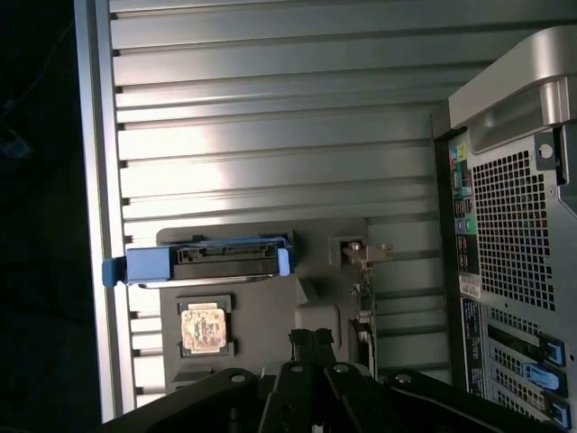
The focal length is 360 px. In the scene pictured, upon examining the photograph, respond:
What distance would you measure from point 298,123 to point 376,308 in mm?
212

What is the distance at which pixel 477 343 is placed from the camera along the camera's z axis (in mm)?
355

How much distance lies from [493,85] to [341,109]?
15.4cm

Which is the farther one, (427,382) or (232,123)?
(232,123)

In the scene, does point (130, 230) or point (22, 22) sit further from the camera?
point (22, 22)

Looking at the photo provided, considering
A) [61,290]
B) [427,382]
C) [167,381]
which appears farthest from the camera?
[61,290]

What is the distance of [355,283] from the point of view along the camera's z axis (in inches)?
13.14

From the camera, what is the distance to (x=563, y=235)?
0.221 meters

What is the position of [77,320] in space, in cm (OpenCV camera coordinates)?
(-68.5, 32.6, 115.0)

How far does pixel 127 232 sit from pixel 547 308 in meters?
0.373

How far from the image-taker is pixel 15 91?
119.6 cm

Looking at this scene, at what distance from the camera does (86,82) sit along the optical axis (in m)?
0.372

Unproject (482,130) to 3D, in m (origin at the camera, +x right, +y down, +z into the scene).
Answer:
(0.168, -0.078, 0.303)

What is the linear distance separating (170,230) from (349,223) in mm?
185

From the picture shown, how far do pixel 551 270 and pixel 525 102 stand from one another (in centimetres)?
11.5

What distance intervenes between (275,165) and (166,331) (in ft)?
0.673

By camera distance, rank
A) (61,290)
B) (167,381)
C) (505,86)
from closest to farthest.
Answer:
(505,86) → (167,381) → (61,290)

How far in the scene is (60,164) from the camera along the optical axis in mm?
1171

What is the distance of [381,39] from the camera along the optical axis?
0.377 metres

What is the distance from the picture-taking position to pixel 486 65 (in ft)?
1.232

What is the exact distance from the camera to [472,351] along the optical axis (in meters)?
0.355

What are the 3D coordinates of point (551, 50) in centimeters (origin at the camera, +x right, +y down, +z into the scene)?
(15.9, -10.3, 21.2)

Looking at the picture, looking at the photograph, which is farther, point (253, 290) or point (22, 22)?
point (22, 22)
